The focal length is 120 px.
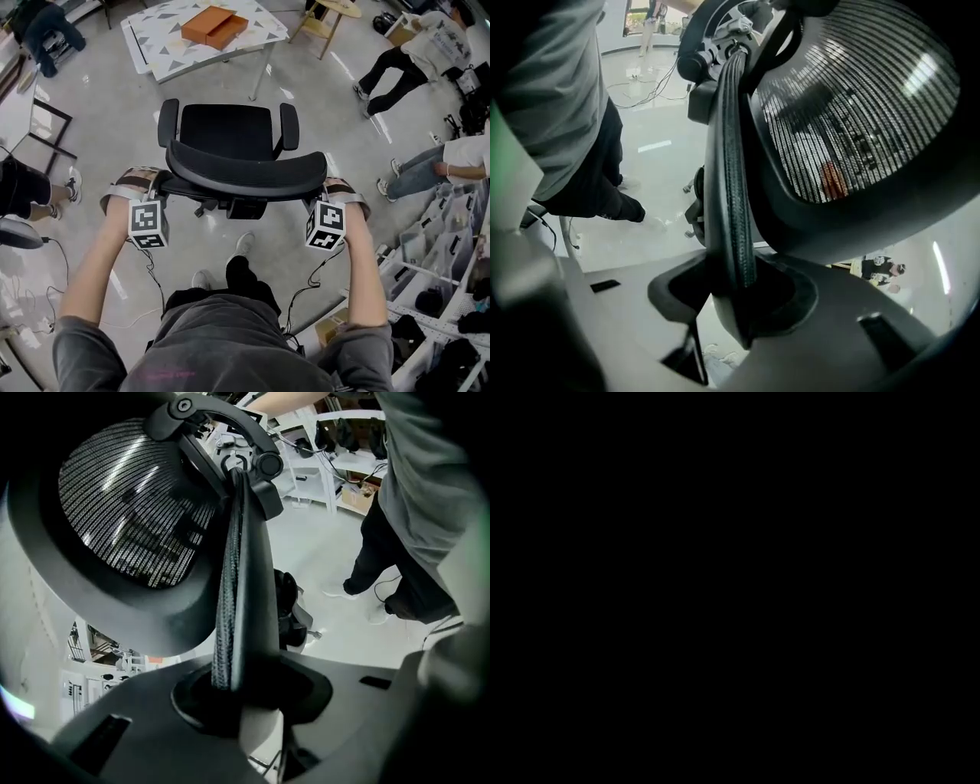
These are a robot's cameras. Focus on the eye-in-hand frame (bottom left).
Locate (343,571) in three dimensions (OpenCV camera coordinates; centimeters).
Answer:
(90.0, -16.5, 88.0)

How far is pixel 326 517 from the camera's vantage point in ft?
3.348

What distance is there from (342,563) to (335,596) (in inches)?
13.12

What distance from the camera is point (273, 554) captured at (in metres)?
1.337

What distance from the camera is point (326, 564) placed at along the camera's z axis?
3.212 feet

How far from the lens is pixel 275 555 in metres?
1.314

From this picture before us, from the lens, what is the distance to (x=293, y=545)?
121.0 centimetres

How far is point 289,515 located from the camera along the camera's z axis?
130.2 cm

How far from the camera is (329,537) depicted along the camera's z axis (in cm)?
98.7

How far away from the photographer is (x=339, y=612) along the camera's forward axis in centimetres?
84.8

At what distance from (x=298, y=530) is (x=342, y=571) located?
0.674m

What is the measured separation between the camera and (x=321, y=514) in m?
1.056

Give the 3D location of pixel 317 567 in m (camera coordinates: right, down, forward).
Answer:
(0.703, -0.213, 1.028)

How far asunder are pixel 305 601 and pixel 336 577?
368 mm

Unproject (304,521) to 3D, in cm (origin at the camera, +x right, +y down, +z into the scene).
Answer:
(69.6, -80.1, 116.7)
